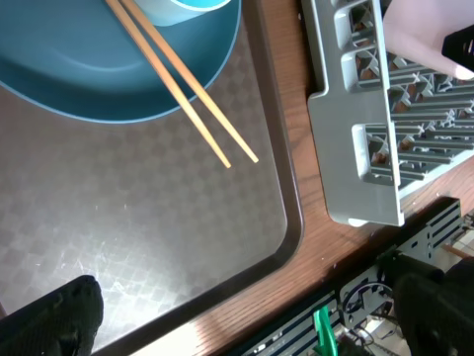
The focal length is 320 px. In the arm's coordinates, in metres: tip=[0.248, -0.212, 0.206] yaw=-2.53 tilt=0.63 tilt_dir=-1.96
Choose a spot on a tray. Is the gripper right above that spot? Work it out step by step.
Tray: at (110, 202)
Going straight down, the gripper lands at: (116, 188)
Error right in the picture ≈ -0.005 m
Error up in the picture ≈ -0.011 m
Picture right, in the arm's axes = (cos(yaw), sin(yaw)) = (cos(-2.53), sin(-2.53)) = (-0.819, -0.574)
Picture up, in the arm's axes = (-sin(yaw), cos(yaw)) = (0.574, -0.819)
Move = error right × picture right + error up × picture up = -0.005 × (-0.819, -0.574) + (-0.011) × (0.574, -0.819) = (-0.002, 0.012) m
New position = tip + move = (0.248, -0.212) + (-0.002, 0.012) = (0.246, -0.200) m
Distance to move = √((-0.002)² + 0.012²) = 0.012 m
Lined up (within 0.02 m)? 0.012 < 0.02, so yes
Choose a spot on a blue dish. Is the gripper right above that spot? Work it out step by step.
Blue dish: at (52, 47)
Going straight down, the gripper lands at: (116, 188)
Error right in the picture ≈ -0.042 m
Error up in the picture ≈ 0.110 m
Picture right, in the arm's axes = (cos(yaw), sin(yaw)) = (cos(-2.53), sin(-2.53)) = (-0.819, -0.574)
Picture up, in the arm's axes = (-sin(yaw), cos(yaw)) = (0.574, -0.819)
Move = error right × picture right + error up × picture up = -0.042 × (-0.819, -0.574) + 0.110 × (0.574, -0.819) = (0.098, -0.066) m
New position = tip + move = (0.248, -0.212) + (0.098, -0.066) = (0.346, -0.278) m
Distance to move = √(0.098² + (-0.066)²) = 0.118 m
Lined up (within 0.02 m)? 0.118 ≥ 0.02, so no
